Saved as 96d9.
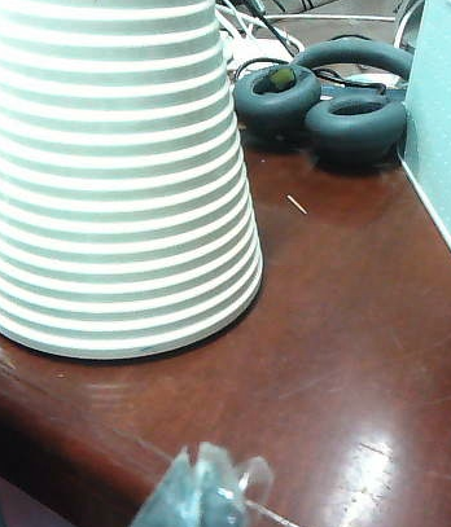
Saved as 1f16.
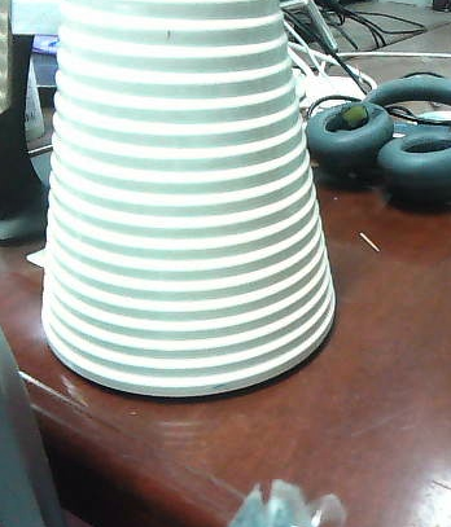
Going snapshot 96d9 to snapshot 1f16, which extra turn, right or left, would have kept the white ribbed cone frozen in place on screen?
right
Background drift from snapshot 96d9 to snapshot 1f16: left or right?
right
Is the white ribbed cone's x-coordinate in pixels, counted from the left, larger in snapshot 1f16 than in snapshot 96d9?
yes
